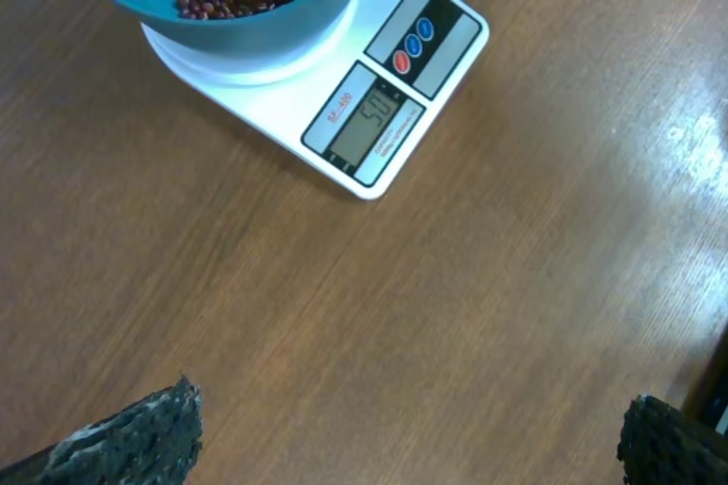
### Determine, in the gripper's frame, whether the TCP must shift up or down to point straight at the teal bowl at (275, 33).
It's up.

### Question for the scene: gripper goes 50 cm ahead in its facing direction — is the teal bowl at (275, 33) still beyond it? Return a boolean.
false

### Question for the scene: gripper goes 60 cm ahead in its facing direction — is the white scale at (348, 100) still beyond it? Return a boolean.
false

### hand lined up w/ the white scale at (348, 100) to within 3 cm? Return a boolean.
false

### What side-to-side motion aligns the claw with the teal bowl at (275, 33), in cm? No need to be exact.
8 cm left, approximately.

